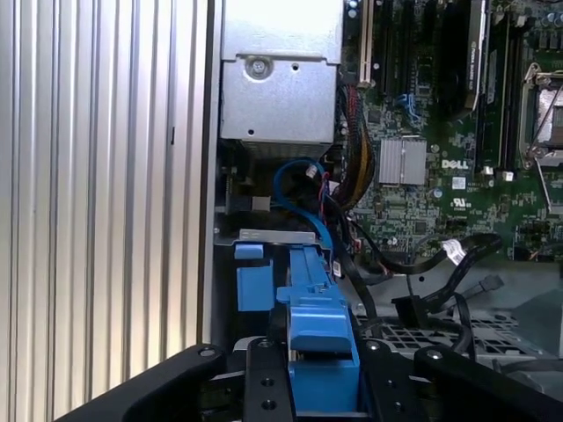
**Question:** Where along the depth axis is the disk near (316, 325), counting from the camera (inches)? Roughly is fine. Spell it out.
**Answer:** four inches

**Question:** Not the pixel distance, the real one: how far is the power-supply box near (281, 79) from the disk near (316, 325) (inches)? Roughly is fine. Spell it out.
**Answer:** five inches

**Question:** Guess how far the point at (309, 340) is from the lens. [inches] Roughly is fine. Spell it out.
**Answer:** four inches

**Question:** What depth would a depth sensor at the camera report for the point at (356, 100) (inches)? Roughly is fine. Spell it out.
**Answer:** ten inches

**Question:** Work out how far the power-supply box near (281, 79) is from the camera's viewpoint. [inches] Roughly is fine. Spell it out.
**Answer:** seven inches

